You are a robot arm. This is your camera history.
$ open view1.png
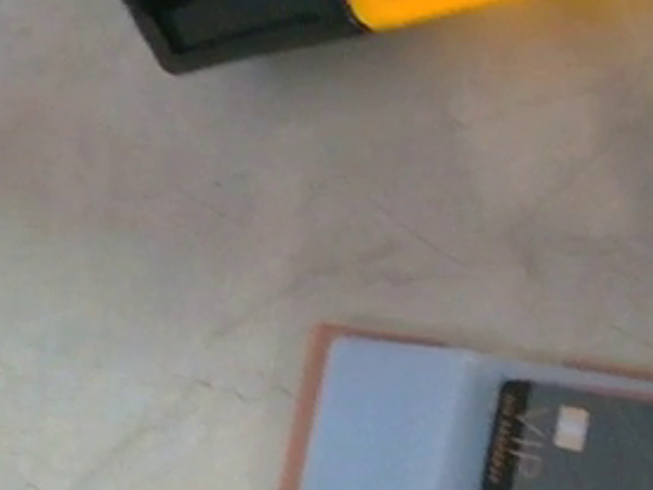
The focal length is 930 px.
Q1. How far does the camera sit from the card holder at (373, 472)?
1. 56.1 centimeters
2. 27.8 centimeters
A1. 2.

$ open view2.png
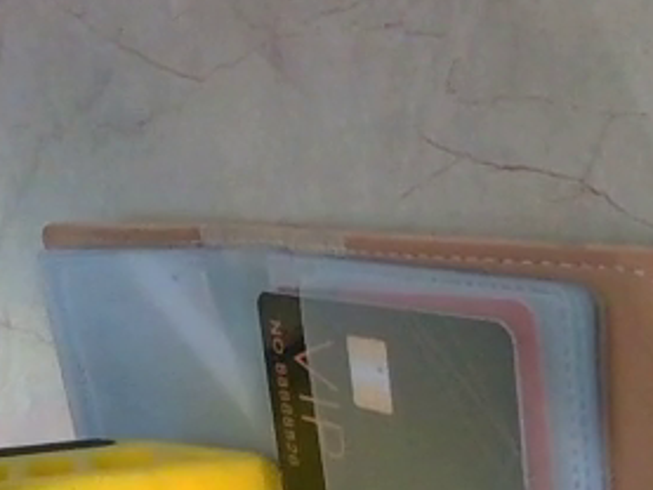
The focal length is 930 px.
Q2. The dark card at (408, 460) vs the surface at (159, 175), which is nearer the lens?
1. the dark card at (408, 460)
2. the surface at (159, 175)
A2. 1.

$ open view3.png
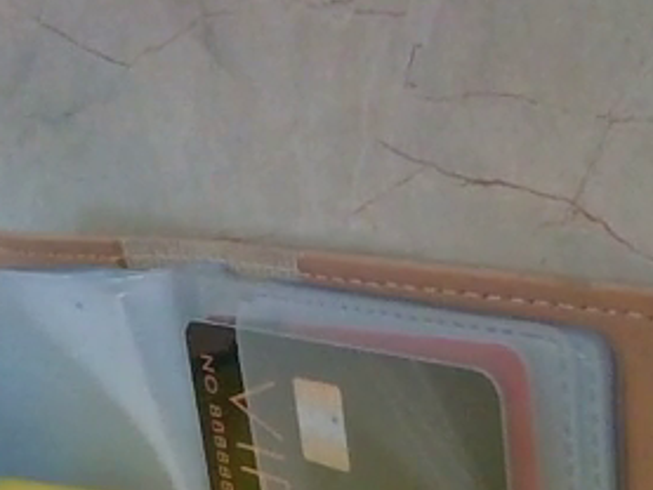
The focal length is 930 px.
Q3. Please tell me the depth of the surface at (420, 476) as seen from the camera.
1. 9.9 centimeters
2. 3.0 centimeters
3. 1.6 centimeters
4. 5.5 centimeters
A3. 1.

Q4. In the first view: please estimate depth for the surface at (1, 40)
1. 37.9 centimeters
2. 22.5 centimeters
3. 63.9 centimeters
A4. 3.

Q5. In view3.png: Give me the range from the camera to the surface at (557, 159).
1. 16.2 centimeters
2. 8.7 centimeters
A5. 2.

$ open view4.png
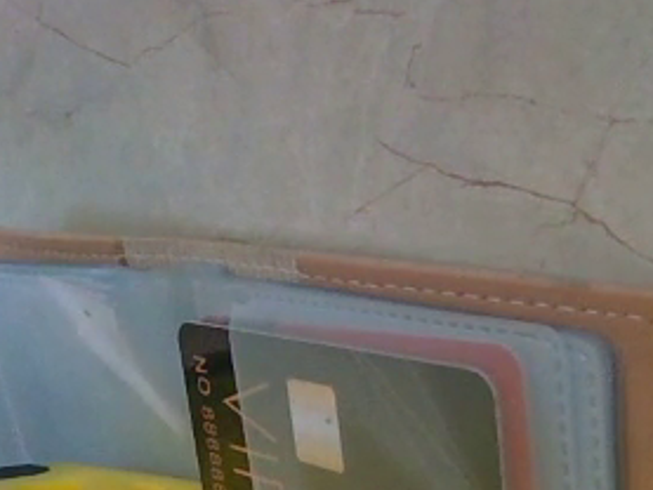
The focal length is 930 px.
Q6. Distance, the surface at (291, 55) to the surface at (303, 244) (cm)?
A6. 2.4 centimeters

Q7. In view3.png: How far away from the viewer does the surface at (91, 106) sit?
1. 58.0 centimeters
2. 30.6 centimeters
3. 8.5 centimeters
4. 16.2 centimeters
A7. 4.

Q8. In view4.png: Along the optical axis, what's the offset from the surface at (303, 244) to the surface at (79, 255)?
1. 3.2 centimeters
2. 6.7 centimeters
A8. 1.

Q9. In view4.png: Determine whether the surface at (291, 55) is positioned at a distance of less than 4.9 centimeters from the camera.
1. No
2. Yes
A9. 1.

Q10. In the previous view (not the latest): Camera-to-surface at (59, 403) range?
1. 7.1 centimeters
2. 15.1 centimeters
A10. 2.

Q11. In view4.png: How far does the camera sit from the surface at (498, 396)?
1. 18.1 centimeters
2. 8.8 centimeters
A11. 2.

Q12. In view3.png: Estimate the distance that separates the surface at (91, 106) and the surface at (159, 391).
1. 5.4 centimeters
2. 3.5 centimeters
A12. 1.

